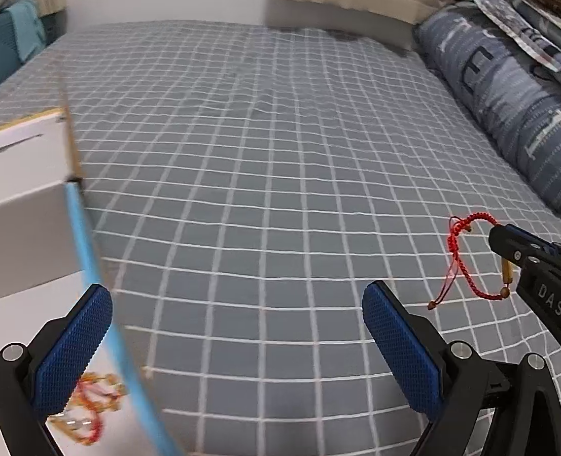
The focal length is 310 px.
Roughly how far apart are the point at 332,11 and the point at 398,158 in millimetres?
755

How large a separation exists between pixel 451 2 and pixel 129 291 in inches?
52.43

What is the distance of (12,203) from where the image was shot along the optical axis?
0.614 ft

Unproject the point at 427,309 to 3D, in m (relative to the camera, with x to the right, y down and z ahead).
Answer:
(0.171, 0.095, 0.324)

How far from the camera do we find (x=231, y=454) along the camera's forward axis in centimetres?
20.2

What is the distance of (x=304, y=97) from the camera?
695 millimetres

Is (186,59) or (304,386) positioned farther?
(186,59)

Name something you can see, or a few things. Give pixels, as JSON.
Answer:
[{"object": "bracelet", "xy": [467, 260]}]

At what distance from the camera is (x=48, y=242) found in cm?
23.5

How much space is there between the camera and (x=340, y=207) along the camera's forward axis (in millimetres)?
428

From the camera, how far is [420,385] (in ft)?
0.237

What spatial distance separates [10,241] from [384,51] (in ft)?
3.853

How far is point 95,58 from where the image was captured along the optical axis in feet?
2.414

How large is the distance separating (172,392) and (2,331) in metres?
0.193

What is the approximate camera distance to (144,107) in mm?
580

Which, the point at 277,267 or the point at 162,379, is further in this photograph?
the point at 277,267

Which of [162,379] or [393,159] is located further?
[393,159]

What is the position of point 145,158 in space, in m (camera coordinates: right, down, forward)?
(-0.212, -0.109, 0.452)
